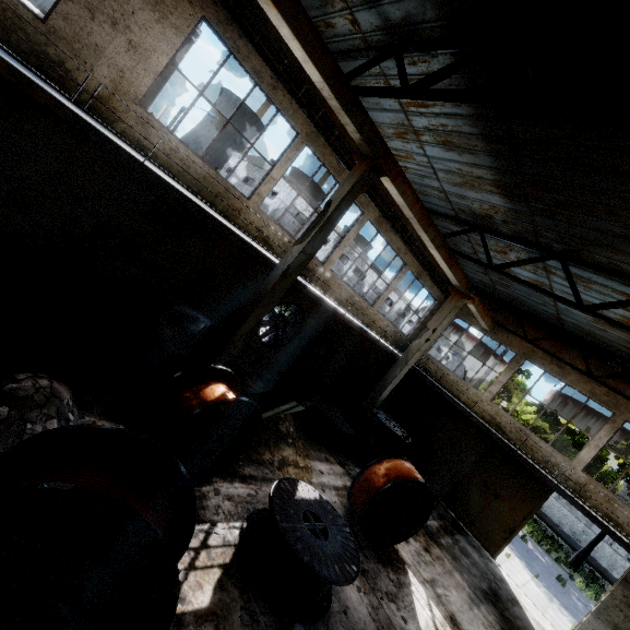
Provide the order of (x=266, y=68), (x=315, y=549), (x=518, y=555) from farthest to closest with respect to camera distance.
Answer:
(x=518, y=555), (x=266, y=68), (x=315, y=549)

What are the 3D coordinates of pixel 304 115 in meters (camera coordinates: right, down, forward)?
(-0.32, -6.13, 10.50)

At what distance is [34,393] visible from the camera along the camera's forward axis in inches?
216

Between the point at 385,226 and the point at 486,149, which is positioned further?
the point at 385,226

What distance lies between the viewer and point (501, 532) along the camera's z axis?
14.6 metres

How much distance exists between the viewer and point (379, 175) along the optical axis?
910 cm

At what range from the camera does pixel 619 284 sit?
982 cm

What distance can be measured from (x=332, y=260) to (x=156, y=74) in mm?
8066

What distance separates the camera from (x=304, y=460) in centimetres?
1042

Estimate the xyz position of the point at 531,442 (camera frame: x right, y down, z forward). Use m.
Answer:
(9.21, 5.40, 14.86)

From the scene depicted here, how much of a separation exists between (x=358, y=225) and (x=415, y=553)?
436 inches

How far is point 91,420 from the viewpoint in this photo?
6.26 m

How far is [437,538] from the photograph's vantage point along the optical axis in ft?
40.1

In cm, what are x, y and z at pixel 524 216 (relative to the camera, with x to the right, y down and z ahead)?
(616, -290, 1004)

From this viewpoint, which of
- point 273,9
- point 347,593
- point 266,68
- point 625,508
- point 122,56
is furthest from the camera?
point 625,508

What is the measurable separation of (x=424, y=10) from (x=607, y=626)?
18.5 m

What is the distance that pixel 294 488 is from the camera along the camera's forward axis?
7039 mm

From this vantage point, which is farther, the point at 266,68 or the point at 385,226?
the point at 385,226

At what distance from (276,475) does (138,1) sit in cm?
1125

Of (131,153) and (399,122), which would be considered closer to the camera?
(131,153)

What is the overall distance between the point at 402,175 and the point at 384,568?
10.1m

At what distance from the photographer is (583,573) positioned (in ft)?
81.7

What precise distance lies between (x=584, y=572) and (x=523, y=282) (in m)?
27.3
